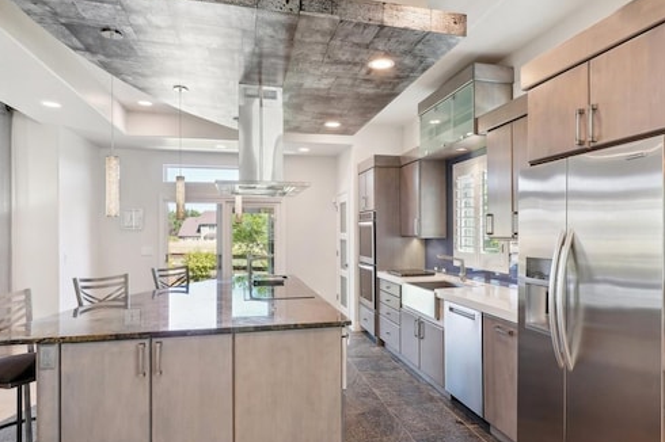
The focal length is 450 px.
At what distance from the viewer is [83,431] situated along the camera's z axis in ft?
7.73

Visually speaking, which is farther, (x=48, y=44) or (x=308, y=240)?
(x=308, y=240)

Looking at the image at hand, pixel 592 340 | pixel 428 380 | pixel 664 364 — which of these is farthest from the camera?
pixel 428 380

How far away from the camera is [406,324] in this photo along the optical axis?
4.49 meters

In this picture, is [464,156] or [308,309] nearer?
[308,309]

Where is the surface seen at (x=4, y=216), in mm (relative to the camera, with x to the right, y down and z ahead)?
(-3493, -47, 5139)

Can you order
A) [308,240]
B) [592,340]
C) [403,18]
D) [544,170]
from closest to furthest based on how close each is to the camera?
[592,340] < [544,170] < [403,18] < [308,240]

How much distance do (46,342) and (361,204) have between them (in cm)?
420

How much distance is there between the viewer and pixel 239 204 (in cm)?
494

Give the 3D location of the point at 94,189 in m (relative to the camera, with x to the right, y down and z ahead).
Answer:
(-3.32, -0.44, 6.63)

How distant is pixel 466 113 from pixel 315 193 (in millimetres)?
4018

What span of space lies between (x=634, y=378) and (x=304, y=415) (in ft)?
5.49

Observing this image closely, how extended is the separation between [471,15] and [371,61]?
756 mm

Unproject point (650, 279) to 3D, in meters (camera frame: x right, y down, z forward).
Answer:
(1.20, 0.22, 1.60)

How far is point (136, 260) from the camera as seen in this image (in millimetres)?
6984

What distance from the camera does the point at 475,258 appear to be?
14.3 ft

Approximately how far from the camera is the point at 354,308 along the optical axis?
6.30 meters

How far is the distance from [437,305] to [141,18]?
2.93 m

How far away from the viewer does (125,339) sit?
239 centimetres

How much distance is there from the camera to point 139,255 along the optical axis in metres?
6.99

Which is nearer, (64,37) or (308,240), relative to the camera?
(64,37)

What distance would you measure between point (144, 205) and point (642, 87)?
6.71 meters

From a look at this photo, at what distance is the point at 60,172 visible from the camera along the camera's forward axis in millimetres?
5379
